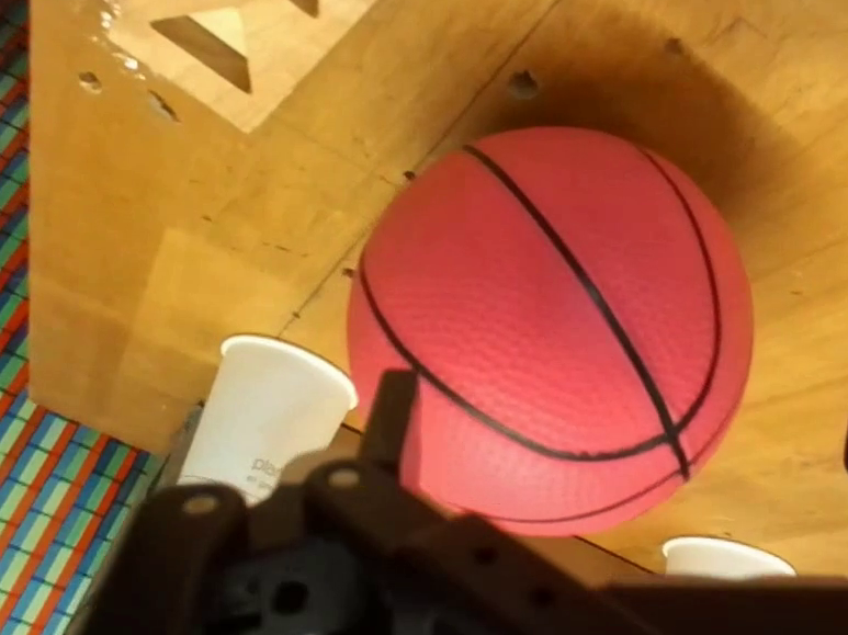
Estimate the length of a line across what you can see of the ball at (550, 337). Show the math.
Real span ≈ 10.7 cm
Opposite edges: (550, 127), (550, 534)
Span in pixels = 534 - 127 = 407 px
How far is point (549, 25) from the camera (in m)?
0.225
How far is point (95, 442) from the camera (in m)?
1.002
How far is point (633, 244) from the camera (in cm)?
19.5
